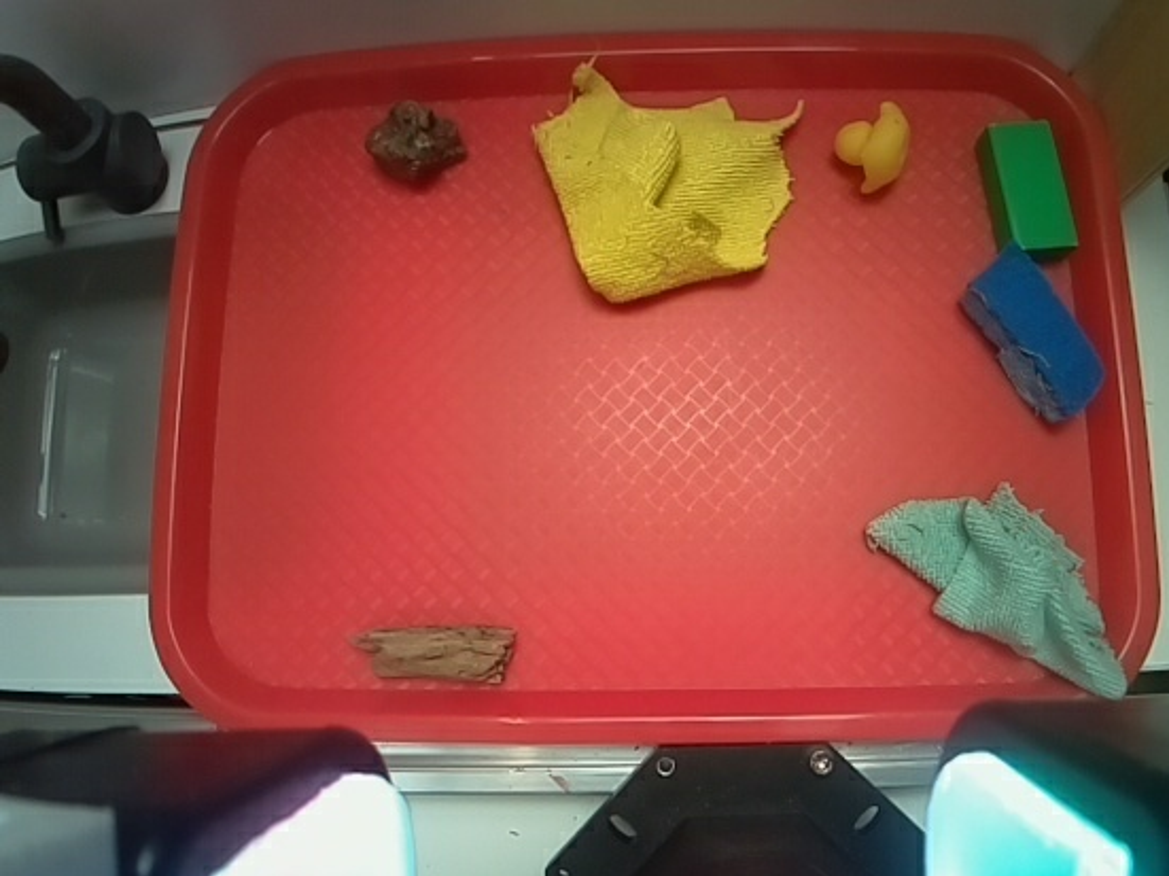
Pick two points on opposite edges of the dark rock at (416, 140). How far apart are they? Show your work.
Real span: about 3.9 cm
Edges: (377, 164), (451, 119)
Span in pixels = sqrt((451 - 377)^2 + (164 - 119)^2) = 87 px
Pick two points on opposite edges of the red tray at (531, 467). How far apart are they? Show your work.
Real span: about 41.8 cm
Edges: (161, 396), (1137, 383)
Span in pixels = sqrt((1137 - 161)^2 + (396 - 383)^2) = 976 px
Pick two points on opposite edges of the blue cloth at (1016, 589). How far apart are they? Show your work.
Real span: about 5.3 cm
Edges: (975, 631), (1065, 541)
Span in pixels = sqrt((1065 - 975)^2 + (631 - 541)^2) = 127 px
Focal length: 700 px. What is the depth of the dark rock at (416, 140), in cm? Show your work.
Distance from the camera = focal length * real span / span in pixels = 700 * 3.9 / 87 = 31.4 cm
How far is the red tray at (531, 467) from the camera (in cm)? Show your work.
Distance from the camera = focal length * real span / span in pixels = 700 * 41.8 / 976 = 30.0 cm
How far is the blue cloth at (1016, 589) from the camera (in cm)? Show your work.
Distance from the camera = focal length * real span / span in pixels = 700 * 5.3 / 127 = 29.2 cm
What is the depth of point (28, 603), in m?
0.313
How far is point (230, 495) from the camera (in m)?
0.303
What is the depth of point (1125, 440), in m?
0.282
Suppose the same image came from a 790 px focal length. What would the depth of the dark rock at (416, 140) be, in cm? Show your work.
Distance from the camera = focal length * real span / span in pixels = 790 * 3.9 / 87 = 35.4 cm
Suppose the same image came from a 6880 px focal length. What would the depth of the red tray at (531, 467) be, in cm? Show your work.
Distance from the camera = focal length * real span / span in pixels = 6880 * 41.8 / 976 = 294.7 cm
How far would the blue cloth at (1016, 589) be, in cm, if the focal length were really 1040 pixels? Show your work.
Distance from the camera = focal length * real span / span in pixels = 1040 * 5.3 / 127 = 43.4 cm
